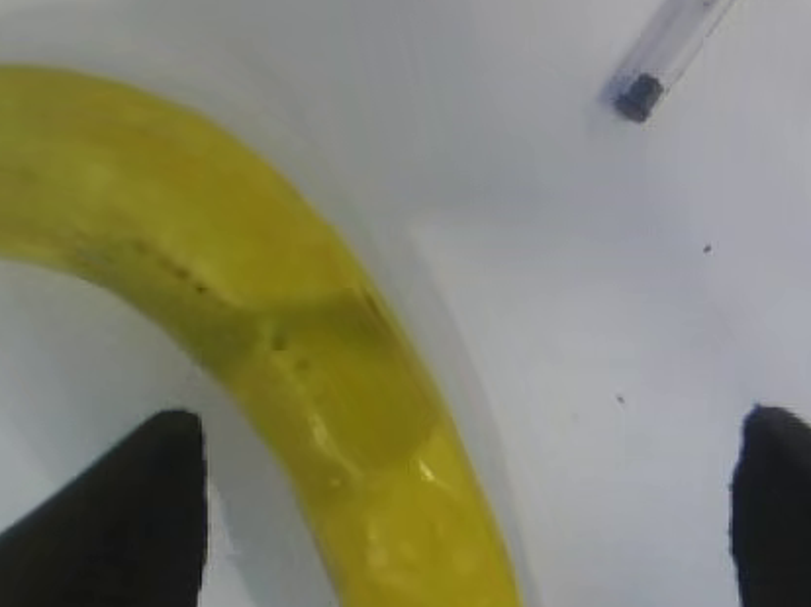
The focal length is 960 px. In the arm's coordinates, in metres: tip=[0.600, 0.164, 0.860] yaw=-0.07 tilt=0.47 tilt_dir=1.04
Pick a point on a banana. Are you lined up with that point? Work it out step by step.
Banana: pixel (85, 177)
Spot straight below the gripper: (407, 420)
Error right in the picture ≈ -0.054 m
Error up in the picture ≈ 0.040 m
Picture right, in the arm's axes = (cos(yaw), sin(yaw)) = (cos(-0.07), sin(-0.07)) = (0.998, -0.070)
Picture up, in the arm's axes = (-sin(yaw), cos(yaw)) = (0.070, 0.998)
Move = error right × picture right + error up × picture up = -0.054 × (0.998, -0.070) + 0.040 × (0.070, 0.998) = (-0.051, 0.044) m
Goal = tip + move = (0.600, 0.164) + (-0.051, 0.044) = (0.549, 0.208) m
Distance to move = √((-0.051)² + 0.044²) = 0.067 m
Lined up (within 0.02 m)? 0.067 ≥ 0.02, so no
